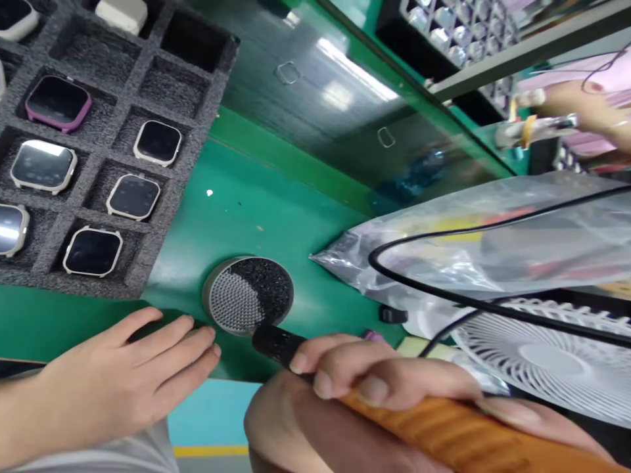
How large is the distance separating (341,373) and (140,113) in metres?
0.300

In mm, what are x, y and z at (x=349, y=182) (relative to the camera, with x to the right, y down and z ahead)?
(48, -114, 427)

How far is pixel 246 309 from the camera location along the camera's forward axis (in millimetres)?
249

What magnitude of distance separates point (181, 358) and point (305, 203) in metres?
0.285

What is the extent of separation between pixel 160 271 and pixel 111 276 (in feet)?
0.189

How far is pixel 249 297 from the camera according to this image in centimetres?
25.3

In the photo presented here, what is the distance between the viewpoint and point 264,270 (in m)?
0.259

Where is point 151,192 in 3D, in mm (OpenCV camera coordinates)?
(-120, -49, 139)

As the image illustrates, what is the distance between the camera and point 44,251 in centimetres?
7.3

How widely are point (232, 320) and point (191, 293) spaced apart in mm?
63

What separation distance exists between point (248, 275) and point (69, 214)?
20.1cm

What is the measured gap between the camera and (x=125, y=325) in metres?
0.124

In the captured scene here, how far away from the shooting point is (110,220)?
0.360 feet

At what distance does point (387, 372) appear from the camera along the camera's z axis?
0.161 meters

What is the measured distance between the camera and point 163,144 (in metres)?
0.179

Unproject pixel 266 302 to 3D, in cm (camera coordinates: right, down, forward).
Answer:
(-5.0, 10.7, 27.1)

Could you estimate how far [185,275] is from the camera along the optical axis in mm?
199
